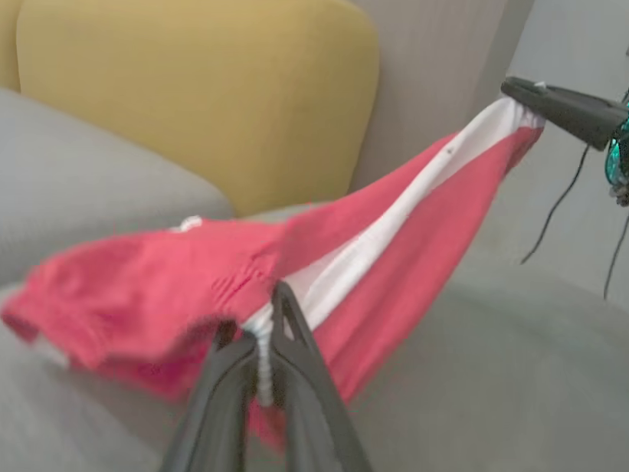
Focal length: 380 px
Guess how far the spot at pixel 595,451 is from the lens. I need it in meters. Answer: Around 0.245m.
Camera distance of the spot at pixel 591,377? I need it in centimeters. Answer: Around 32.2cm.
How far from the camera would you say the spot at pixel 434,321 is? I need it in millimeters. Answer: Around 326mm.
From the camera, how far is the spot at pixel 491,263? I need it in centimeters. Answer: Around 51.4cm.
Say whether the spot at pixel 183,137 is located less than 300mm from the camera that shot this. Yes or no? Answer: No.
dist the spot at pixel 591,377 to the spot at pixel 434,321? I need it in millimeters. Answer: Around 131mm.
